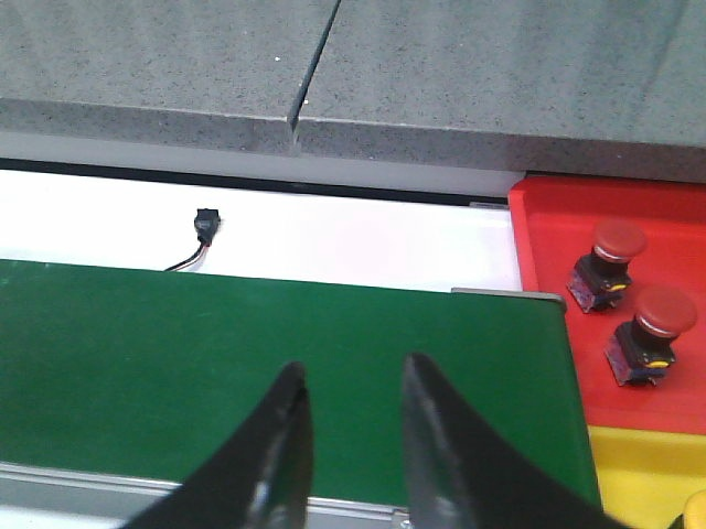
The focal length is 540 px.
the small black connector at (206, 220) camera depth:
20 in
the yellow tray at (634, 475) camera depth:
14 in
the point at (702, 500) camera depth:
11 in
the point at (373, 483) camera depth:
12 in
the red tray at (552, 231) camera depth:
21 in
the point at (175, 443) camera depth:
12 in
